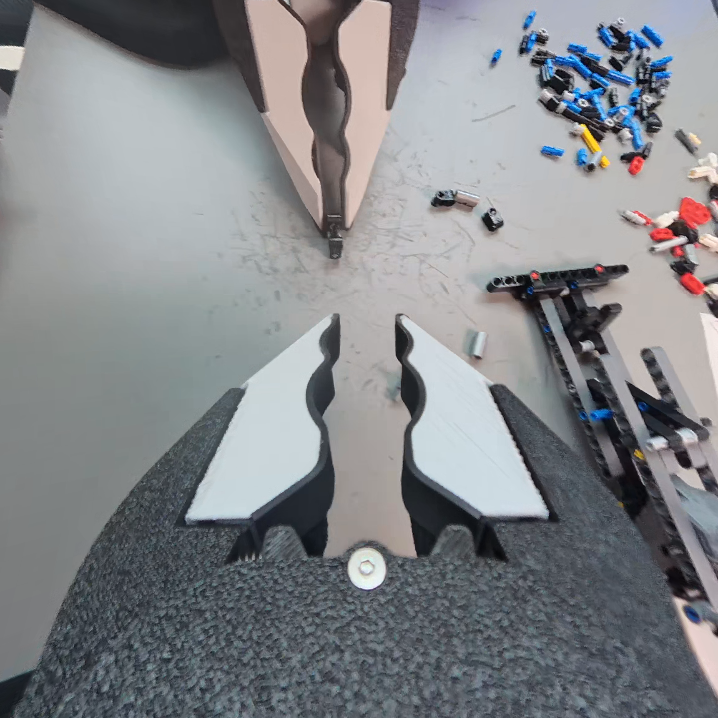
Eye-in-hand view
Input: Give me the range from the camera to the connector at [334, 239]. I need it in mm.
Output: ~200 millimeters
Input: Is point [678, 413] located more distant from the camera compared to point [418, 329]? Reply YES or NO.
Output: YES
Input: Which is farther away in this picture, point [702, 20] or point [149, 316]?
Output: Point [702, 20]
